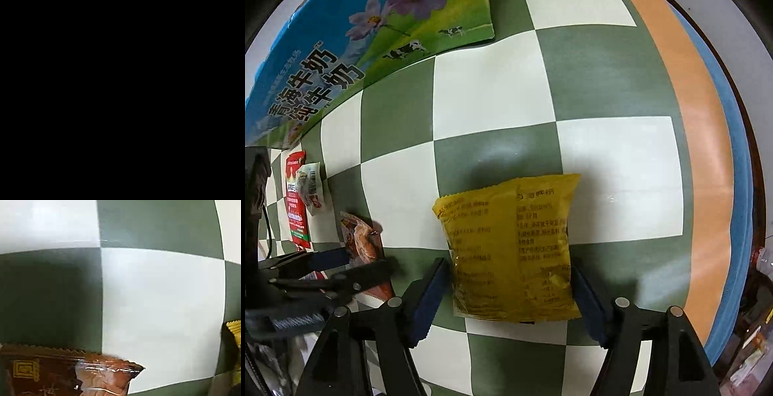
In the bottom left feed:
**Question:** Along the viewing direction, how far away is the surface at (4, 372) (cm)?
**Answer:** 7.7 centimeters

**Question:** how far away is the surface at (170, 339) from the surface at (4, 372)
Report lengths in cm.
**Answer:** 7.6 centimeters

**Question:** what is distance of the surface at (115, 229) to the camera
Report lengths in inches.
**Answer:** 3.6 inches

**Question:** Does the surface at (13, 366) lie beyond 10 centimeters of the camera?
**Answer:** Nope

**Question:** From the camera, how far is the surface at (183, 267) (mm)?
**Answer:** 104 millimeters

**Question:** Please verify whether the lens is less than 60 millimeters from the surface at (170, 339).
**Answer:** Nope

